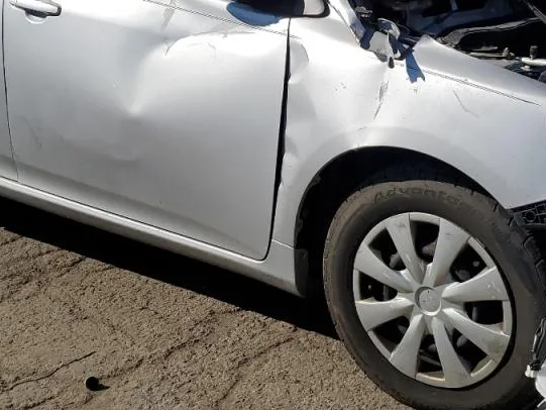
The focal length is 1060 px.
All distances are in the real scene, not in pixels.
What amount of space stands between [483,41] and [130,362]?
161cm

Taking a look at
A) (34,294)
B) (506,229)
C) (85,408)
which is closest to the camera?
(506,229)

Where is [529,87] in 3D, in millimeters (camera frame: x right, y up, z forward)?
(707, 324, 2863)

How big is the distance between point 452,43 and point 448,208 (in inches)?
20.3

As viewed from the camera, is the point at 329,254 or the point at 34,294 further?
the point at 34,294

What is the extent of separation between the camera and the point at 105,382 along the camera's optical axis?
3.58 meters

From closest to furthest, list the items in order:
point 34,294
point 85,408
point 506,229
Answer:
point 506,229, point 85,408, point 34,294

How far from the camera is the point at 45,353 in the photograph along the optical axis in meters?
3.78

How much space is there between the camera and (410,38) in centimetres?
310

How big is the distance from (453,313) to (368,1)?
0.98 m

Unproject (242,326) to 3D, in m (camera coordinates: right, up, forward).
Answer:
(-0.11, -0.44, 3.91)

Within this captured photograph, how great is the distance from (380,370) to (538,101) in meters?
0.99

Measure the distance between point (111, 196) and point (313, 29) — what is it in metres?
1.05

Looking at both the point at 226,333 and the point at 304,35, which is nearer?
the point at 304,35

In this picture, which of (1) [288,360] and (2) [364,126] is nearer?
(2) [364,126]

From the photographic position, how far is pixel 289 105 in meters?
3.25

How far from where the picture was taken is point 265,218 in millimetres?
3413

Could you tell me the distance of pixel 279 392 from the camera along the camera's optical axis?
3.45 meters

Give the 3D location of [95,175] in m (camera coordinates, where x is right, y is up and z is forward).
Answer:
(-0.63, 0.11, 3.83)

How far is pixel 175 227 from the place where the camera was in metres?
3.69

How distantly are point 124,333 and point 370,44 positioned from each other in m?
1.47

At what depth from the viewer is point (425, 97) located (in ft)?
9.76

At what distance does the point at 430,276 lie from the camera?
3045 mm
